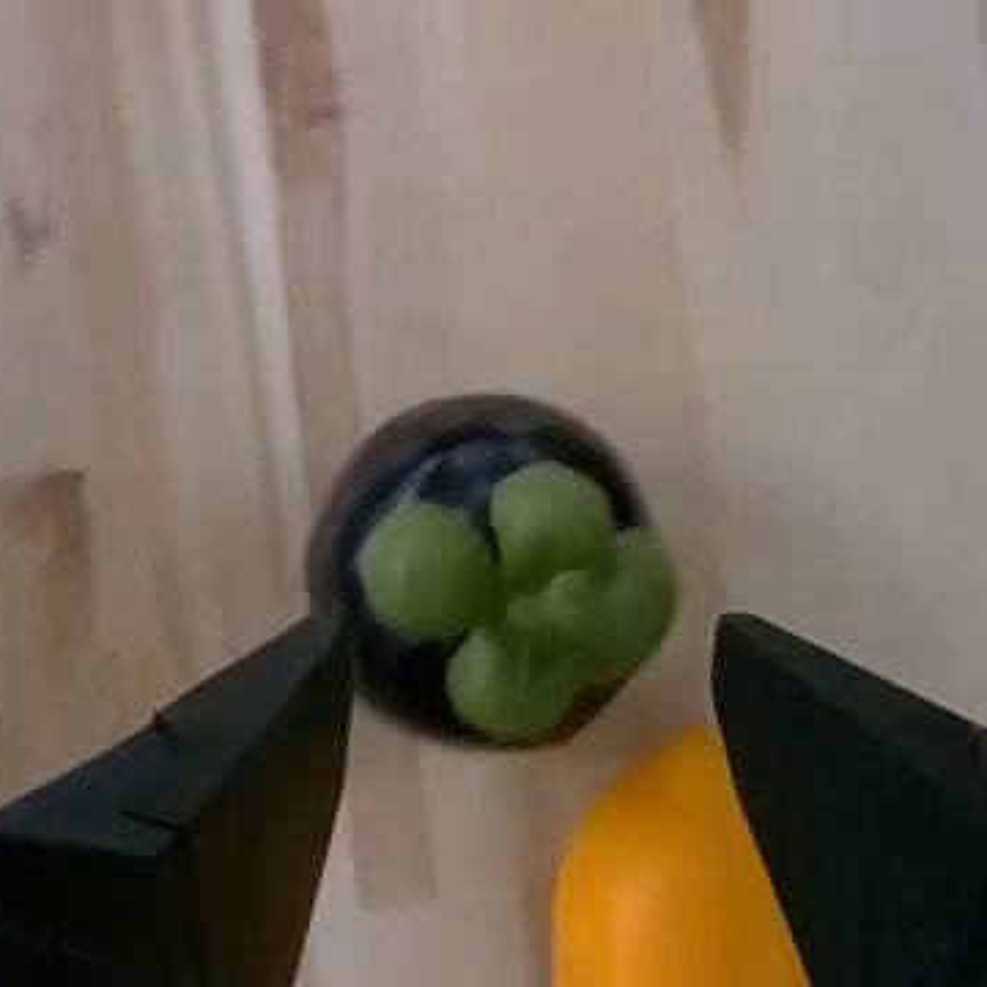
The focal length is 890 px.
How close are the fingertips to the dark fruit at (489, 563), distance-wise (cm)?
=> 1.9
